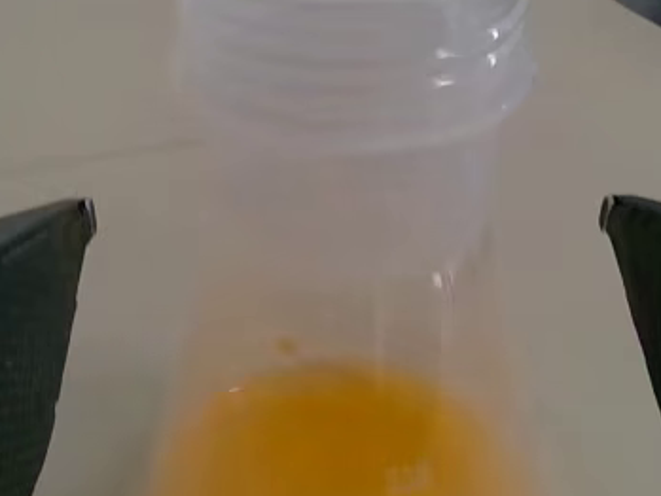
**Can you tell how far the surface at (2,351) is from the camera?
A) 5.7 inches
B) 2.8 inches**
B

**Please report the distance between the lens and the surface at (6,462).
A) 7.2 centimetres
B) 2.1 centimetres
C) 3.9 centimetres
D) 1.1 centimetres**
A

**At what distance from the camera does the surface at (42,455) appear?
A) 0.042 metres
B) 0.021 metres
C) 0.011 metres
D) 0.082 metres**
D

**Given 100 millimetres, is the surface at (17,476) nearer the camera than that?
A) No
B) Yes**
B

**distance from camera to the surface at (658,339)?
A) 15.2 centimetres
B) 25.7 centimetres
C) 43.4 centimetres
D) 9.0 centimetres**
D

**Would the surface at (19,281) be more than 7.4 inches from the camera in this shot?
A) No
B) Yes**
A

